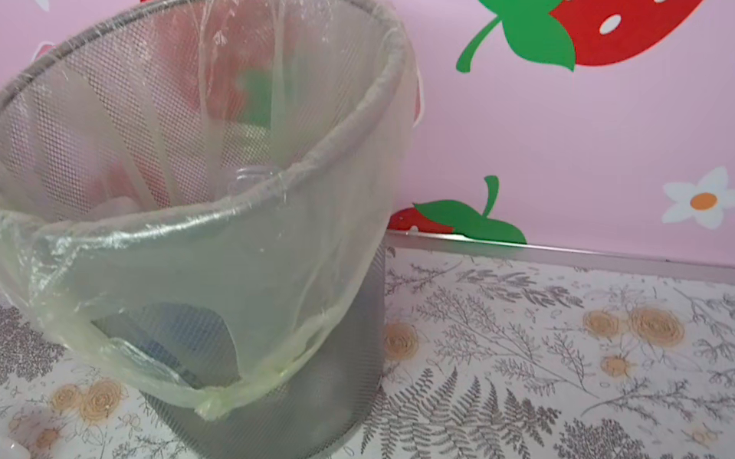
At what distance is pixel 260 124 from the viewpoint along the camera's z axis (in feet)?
1.442

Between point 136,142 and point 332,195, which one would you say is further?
point 136,142

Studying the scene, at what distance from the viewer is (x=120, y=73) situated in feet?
1.231

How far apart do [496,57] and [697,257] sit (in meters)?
0.272

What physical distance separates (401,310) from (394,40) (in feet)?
0.955

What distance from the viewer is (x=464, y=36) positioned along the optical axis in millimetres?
465

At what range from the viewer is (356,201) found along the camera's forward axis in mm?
250

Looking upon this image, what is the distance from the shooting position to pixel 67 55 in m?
0.343

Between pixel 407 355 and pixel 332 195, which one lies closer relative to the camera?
pixel 332 195

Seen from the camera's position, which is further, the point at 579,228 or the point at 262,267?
the point at 579,228

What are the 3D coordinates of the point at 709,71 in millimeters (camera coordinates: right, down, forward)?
(251, -113, 453)

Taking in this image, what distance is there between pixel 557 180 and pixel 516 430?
0.226 meters

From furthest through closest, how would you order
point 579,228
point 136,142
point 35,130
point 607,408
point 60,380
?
point 579,228, point 60,380, point 607,408, point 136,142, point 35,130

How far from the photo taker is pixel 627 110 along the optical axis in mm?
483

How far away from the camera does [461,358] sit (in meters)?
0.484

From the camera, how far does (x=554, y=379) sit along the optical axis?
46.7 centimetres

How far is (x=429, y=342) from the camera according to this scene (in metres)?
0.497

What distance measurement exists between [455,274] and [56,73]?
0.403 metres

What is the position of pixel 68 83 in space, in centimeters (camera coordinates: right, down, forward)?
(-21.9, -10.1, 34.3)

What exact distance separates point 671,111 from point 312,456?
0.392 meters

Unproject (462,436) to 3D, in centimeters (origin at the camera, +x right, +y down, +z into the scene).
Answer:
(7.0, 15.4, 43.5)

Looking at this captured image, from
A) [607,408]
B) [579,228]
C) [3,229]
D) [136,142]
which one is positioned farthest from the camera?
[579,228]

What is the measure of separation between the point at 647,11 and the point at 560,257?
21.9 centimetres
